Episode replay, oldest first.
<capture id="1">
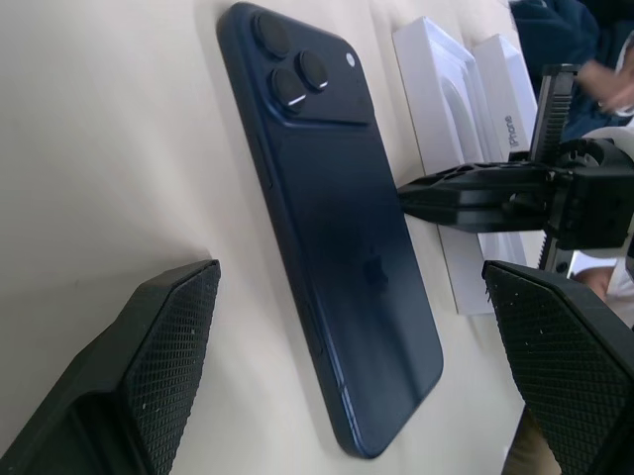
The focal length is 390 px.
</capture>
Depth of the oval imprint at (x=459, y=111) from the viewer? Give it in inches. 11.1 inches
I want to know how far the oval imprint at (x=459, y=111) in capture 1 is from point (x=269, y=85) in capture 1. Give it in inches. 7.9 inches
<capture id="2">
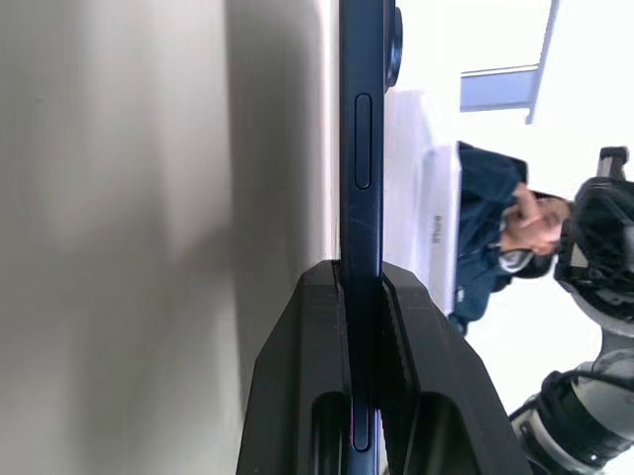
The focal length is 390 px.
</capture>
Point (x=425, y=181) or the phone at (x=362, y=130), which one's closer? the phone at (x=362, y=130)
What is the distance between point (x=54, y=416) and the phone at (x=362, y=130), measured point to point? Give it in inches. 3.0 inches
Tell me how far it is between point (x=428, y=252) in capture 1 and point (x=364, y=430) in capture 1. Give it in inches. 4.3 inches
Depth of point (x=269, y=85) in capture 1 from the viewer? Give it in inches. 4.9 inches
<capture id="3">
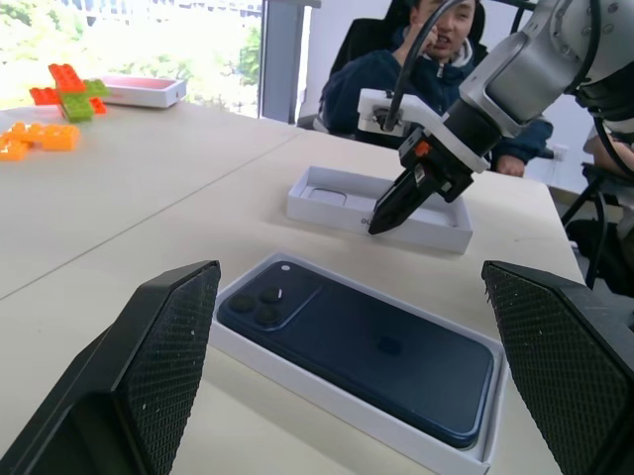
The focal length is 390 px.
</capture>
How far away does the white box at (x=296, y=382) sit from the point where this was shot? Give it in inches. 8.2 inches
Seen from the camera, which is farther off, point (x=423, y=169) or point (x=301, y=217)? point (x=301, y=217)
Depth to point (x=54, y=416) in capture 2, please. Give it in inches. 2.6 inches
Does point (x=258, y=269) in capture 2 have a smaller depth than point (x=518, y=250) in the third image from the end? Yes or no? yes
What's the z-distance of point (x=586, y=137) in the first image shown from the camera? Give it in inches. 7.9 inches
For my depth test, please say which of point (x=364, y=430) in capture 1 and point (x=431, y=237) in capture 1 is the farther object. point (x=431, y=237) in capture 1
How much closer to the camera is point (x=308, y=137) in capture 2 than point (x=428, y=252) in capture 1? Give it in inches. 2.6 inches
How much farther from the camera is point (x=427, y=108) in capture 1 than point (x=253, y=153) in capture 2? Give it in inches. 4.5 inches
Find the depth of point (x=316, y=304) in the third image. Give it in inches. 9.8 inches
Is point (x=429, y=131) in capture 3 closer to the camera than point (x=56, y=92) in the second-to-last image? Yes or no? no
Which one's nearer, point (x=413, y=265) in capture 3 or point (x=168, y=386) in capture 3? point (x=168, y=386) in capture 3
